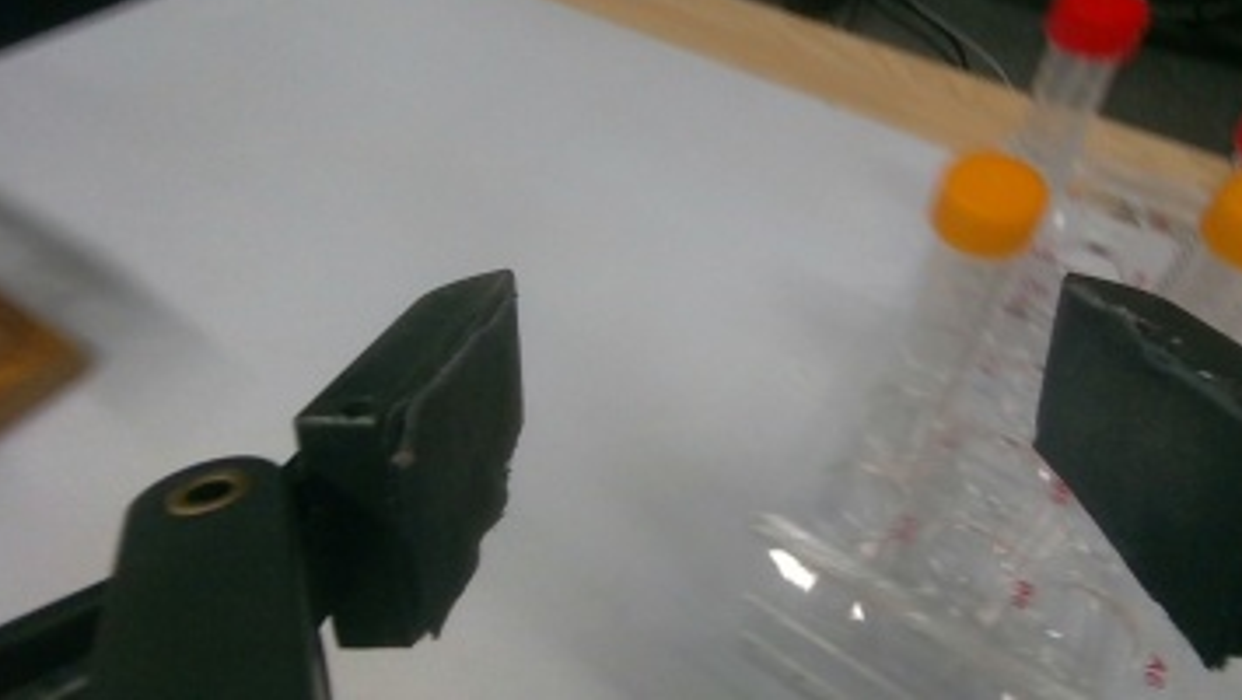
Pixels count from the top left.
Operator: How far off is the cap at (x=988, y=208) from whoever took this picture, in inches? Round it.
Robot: The depth is 6 inches.
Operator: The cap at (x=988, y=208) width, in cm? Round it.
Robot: 2 centimeters, roughly.
